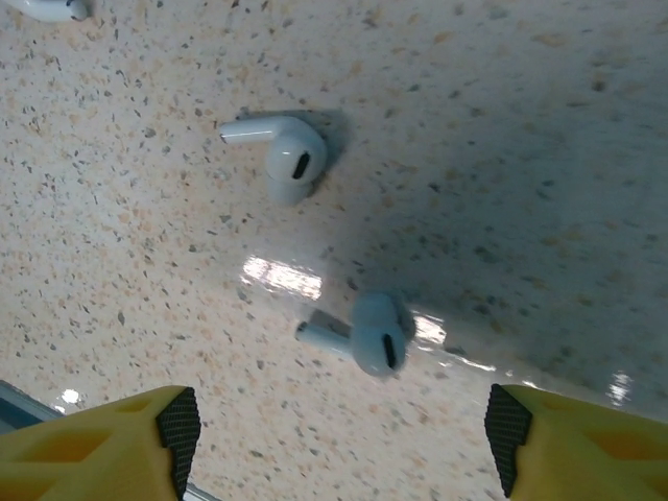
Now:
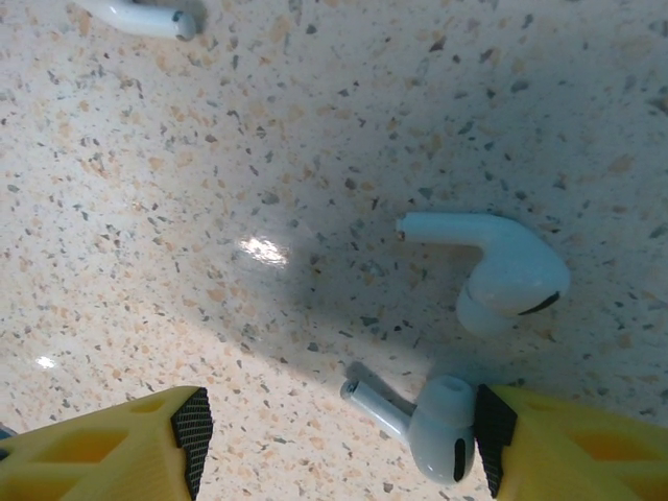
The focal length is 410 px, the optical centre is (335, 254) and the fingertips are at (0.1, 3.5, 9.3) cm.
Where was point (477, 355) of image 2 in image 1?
[298, 233]
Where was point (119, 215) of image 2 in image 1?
[53, 165]
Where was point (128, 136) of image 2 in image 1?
[54, 100]
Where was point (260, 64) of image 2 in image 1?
[132, 33]
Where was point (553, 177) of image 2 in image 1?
[319, 84]
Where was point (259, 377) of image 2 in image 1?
[160, 282]
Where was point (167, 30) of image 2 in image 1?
[65, 14]
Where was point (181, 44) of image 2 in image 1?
[79, 25]
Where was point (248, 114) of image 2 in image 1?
[129, 71]
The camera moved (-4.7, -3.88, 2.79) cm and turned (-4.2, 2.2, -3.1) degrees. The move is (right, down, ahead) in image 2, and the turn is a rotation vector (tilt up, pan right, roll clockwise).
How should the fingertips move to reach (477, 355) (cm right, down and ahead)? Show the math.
In image 1: (298, 233)
Lens distortion: small
Without the rotation = (298, 233) rotated by (4.2, -2.2, 3.1) degrees = (284, 200)
Disparity in x = 284 - 477 = -193 px
Pixels from centre = 284 - 335 = -51 px
Depth = (focal length * move right - pixels from centre * move ahead) / disparity = (410 * (-4.7) - (-51) * 2.79) / (-193) = (-1927 - (-142.29)) / (-193) = -1784.71 / (-193) = 9.2 cm
Right of the camera = (x - centre x) * depth / focal length = (477 - 335) * 9.2 / 410 = 3.2 cm
Down from the camera = (y - centre y) * depth / focal length = (355 - 254) * 9.2 / 410 = 2.3 cm
Offset = (right, down, depth) - fingertips = (3.2, 2.3, 9.2) - (0.1, 3.5, 9.3) = (3.1, -1.2, -0.1) cm
Is that point where the fingertips would close? maybe
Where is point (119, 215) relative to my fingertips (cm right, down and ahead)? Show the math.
In image 1: (53, 165)
Lens distortion: small
Without the rotation = (53, 165) rotated by (4.2, -2.2, 3.1) degrees = (29, 114)
Disparity in y = 114 - 215 = -101 px
Pixels from centre = 114 - 254 = -140 px
Depth = (focal length * move down - pixels from centre * move ahead) / disparity = (410 * (-3.88) - (-140) * 2.79) / (-101) = (-1590.8 - (-390.6)) / (-101) = -1200.2 / (-101) = 11.9 cm
Right of the camera = (x - centre x) * depth / focal length = (119 - 335) * 11.9 / 410 = -6.3 cm
Down from the camera = (y - centre y) * depth / focal length = (215 - 254) * 11.9 / 410 = -1.1 cm
Offset = (right, down, depth) - fingertips = (-6.3, -1.1, 11.9) - (0.1, 3.5, 9.3) = (-6.4, -4.6, 2.6) cm
Is that point where the fingertips would close? no
